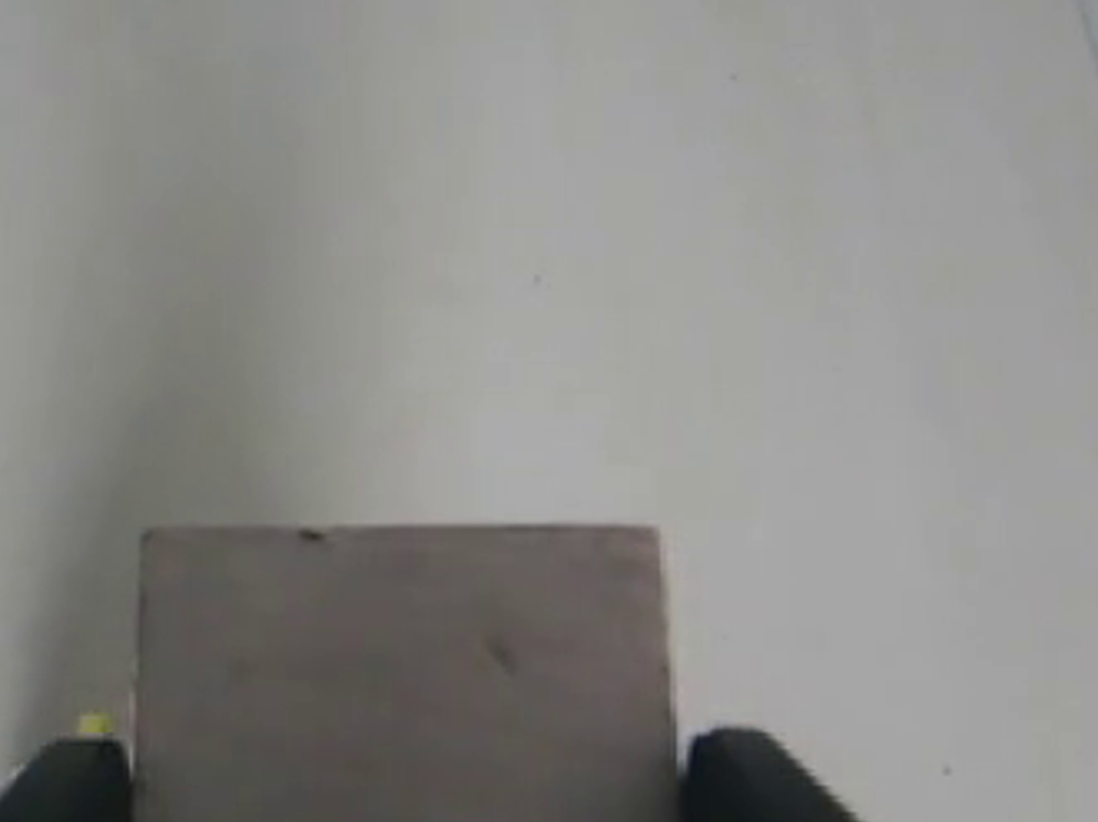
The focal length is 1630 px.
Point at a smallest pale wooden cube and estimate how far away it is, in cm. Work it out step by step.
Location: (409, 747)
Edges: (137, 800), (678, 800)
Span in the image = 678 - 137 = 541 px
Real span ≈ 3.8 cm
Depth = focal length × real span / span in the image = 1630 × 3.8 / 541 = 11.4 cm
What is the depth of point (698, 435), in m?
0.488
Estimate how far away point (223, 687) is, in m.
0.116
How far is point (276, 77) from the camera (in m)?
0.519
